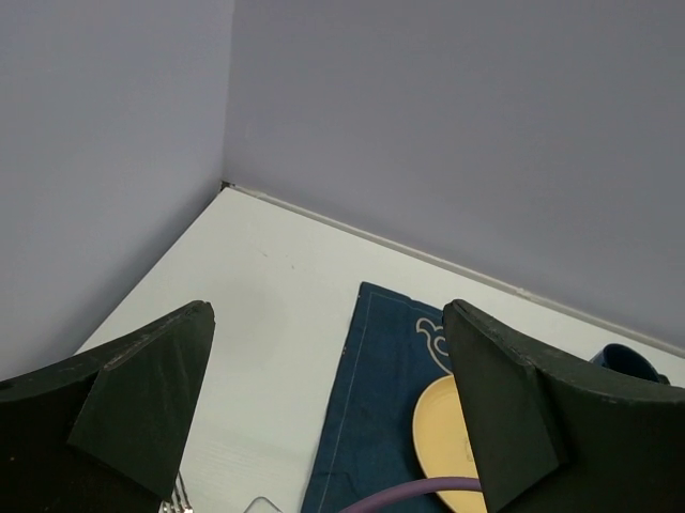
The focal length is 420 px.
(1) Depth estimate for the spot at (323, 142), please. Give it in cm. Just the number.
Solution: 71.8
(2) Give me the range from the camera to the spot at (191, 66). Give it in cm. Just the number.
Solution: 56.1
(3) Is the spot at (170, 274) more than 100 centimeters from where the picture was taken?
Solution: No.
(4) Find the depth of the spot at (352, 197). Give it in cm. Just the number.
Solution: 77.2
